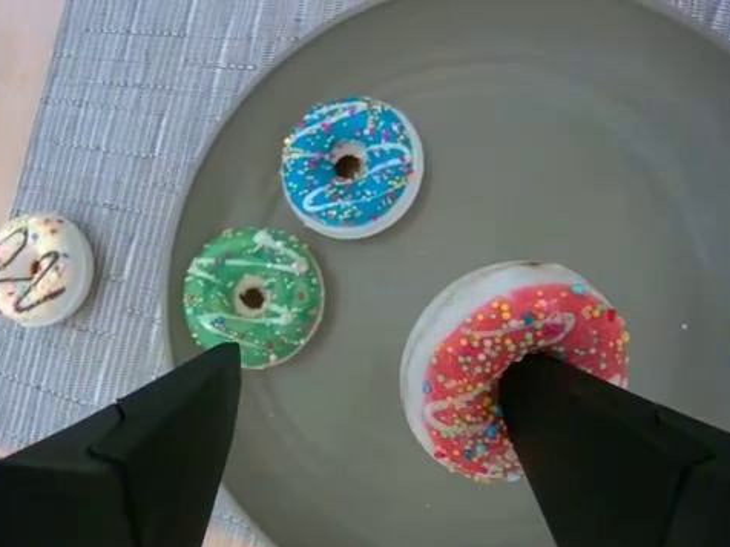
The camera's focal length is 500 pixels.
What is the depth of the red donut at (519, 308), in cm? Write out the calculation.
Physical span ≈ 4.6 cm
Opposite edges: (418, 439), (593, 287)
Span in the image = √((593 - 418)² + (439 - 287)²) = 232 px
Depth = focal length × physical span / span in the image = 500 × 4.6 / 232 = 9.9 cm
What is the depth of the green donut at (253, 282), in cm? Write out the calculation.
Physical span ≈ 4.7 cm
Opposite edges: (253, 229), (253, 368)
Span in the image = 368 - 229 = 139 px
Depth = focal length × physical span / span in the image = 500 × 4.7 / 139 = 16.9 cm
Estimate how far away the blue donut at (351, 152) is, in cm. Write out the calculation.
Physical span ≈ 4.8 cm
Opposite edges: (351, 97), (351, 238)
Span in the image = 238 - 97 = 141 px
Depth = focal length × physical span / span in the image = 500 × 4.8 / 141 = 17.0 cm
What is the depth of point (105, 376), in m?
0.210
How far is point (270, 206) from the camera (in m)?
0.185
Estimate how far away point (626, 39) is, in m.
0.147
